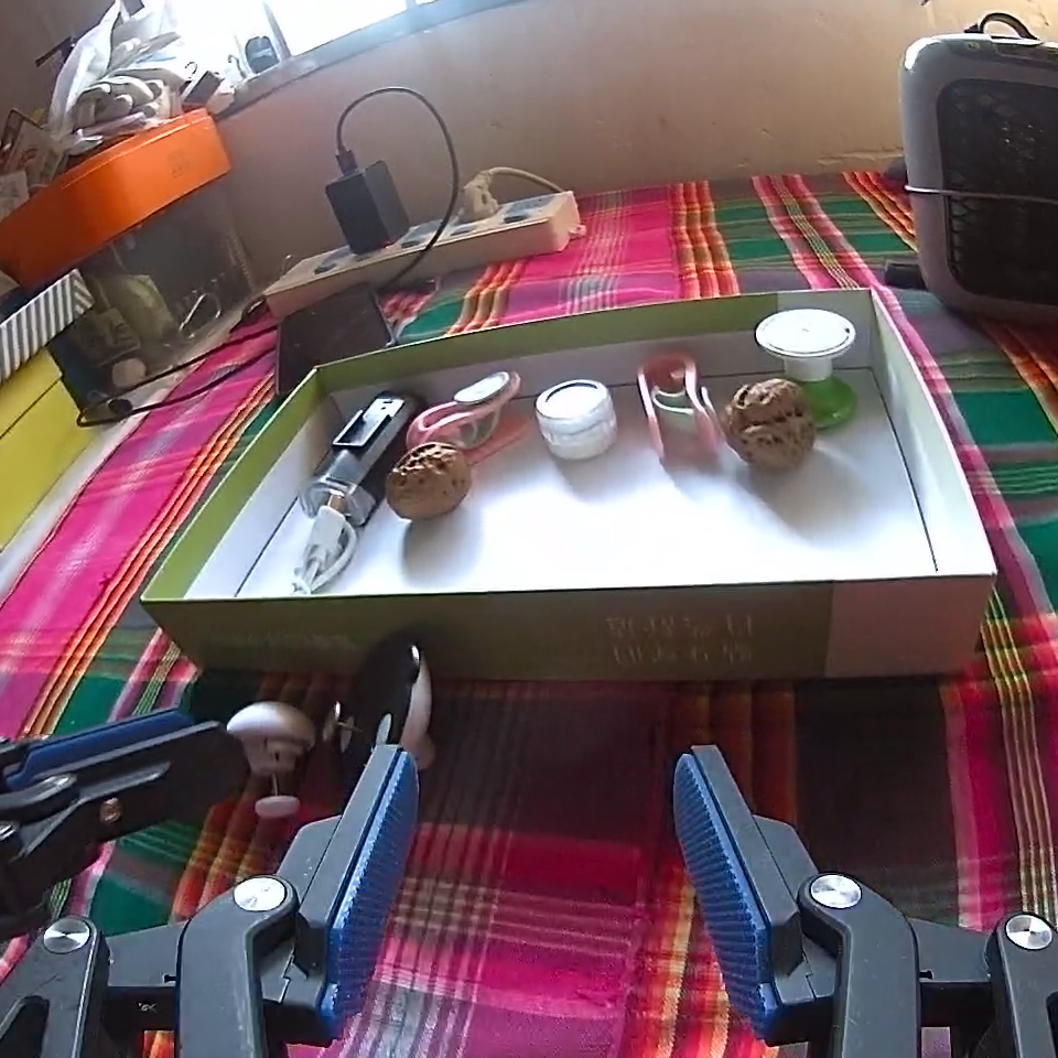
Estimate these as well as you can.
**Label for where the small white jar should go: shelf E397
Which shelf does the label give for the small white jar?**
Shelf E397

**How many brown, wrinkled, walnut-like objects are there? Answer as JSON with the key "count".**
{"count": 2}

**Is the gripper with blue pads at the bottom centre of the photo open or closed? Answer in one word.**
Open

**Could you tell me how far apart the shallow green-sided box at pixel (501, 641) and the white-topped green stand at pixel (810, 349) really are? Reply in plain English.**
~13.4 centimeters

**How far is it from the small white jar at pixel (575, 418) over to the white mushroom-shaped knob at pixel (272, 730)? Reply in plain English.**
Best guess: 14.1 centimeters.

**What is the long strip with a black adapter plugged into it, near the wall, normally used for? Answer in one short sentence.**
It is used to supply mains power to several plugged-in devices.

